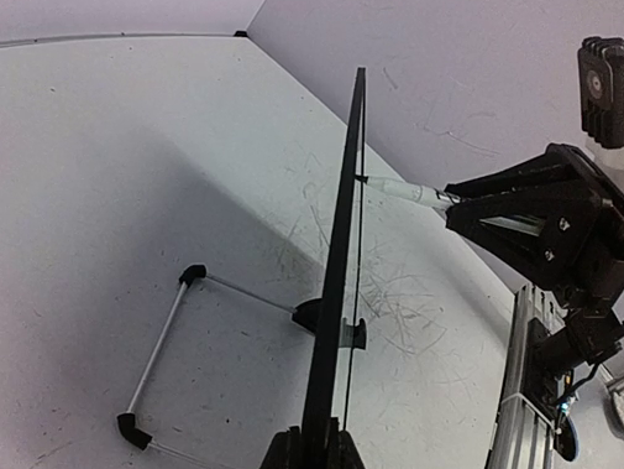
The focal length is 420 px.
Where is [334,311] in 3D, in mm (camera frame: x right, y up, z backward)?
(6, -19, -105)

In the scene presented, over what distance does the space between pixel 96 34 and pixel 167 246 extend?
404 mm

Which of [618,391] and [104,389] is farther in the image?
[618,391]

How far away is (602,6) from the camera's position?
1.640ft

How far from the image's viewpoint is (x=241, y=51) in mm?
715

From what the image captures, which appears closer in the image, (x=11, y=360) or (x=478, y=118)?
(x=11, y=360)

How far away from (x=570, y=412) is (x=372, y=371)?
414 millimetres

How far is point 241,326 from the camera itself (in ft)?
1.103

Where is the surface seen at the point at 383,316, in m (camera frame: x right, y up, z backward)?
(0.078, -0.089, -0.449)

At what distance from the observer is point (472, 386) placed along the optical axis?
1.499 feet

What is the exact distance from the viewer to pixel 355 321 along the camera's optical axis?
41.8 centimetres

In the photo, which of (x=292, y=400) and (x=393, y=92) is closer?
(x=292, y=400)

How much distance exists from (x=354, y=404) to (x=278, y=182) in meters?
0.273

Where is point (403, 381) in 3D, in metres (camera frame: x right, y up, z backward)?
(0.091, -0.147, -0.398)

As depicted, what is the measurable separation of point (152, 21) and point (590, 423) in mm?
996

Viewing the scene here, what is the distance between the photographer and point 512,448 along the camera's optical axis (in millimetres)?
401

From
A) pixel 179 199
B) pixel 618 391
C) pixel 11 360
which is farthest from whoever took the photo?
pixel 618 391

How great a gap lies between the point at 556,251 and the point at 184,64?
0.550m

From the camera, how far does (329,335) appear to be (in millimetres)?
99

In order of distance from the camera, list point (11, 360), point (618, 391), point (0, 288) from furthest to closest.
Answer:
point (618, 391)
point (0, 288)
point (11, 360)

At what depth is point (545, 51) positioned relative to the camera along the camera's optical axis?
0.576 m

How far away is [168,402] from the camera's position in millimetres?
258

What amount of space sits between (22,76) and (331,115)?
1.691 feet
